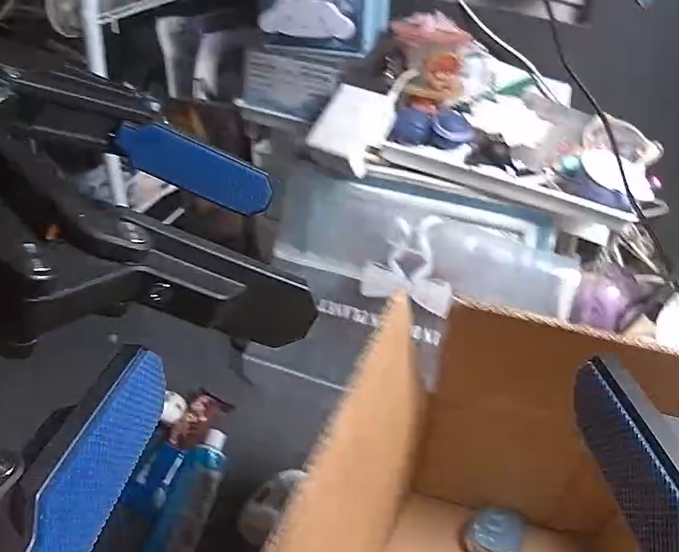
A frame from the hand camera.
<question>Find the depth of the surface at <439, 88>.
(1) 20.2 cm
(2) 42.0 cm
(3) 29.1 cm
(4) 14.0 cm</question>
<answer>2</answer>
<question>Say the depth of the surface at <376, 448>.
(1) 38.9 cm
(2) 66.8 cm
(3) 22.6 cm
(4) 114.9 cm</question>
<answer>3</answer>
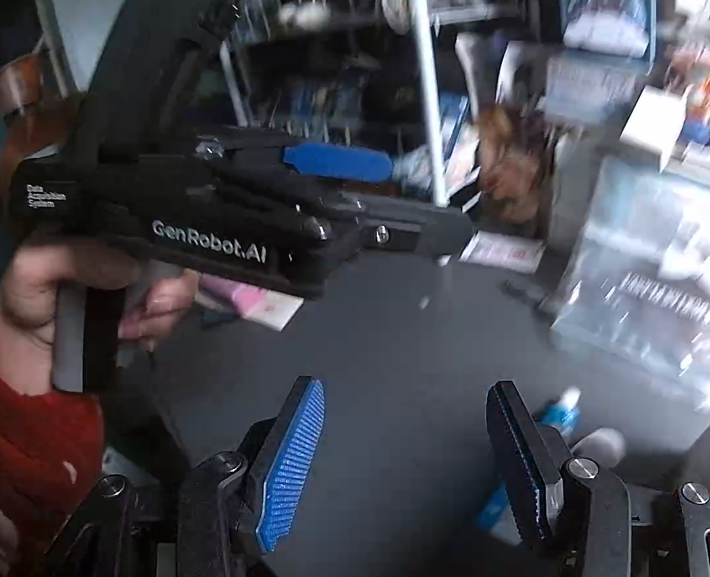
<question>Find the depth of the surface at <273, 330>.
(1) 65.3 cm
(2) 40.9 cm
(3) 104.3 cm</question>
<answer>2</answer>
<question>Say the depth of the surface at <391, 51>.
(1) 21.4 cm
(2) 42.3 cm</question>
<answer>2</answer>
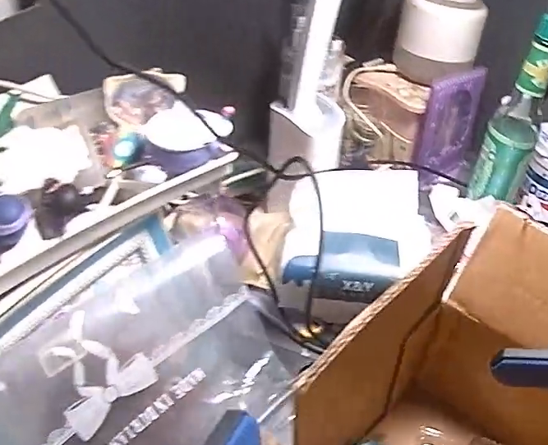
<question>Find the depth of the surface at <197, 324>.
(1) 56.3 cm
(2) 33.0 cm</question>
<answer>2</answer>
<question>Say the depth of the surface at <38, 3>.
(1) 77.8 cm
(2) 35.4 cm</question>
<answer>2</answer>
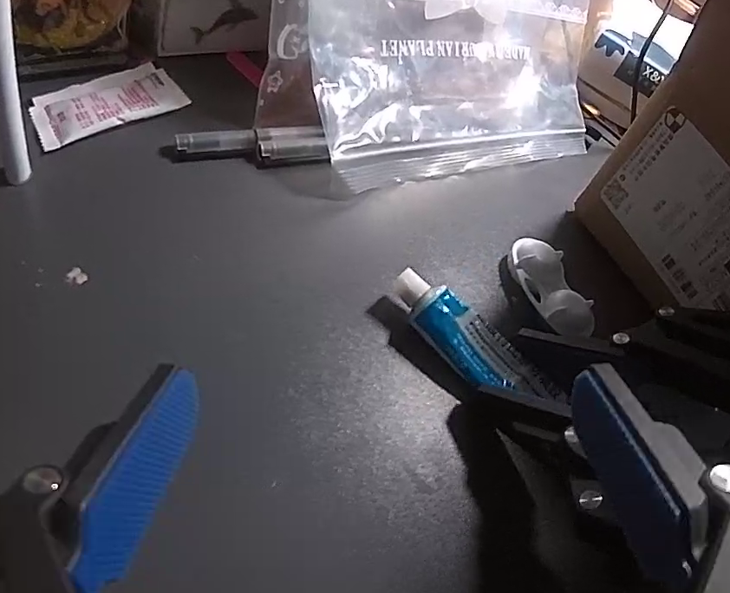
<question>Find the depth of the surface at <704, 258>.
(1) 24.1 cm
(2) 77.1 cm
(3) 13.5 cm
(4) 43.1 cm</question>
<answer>1</answer>
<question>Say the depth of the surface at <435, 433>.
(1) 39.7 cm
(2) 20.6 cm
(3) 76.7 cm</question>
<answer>2</answer>
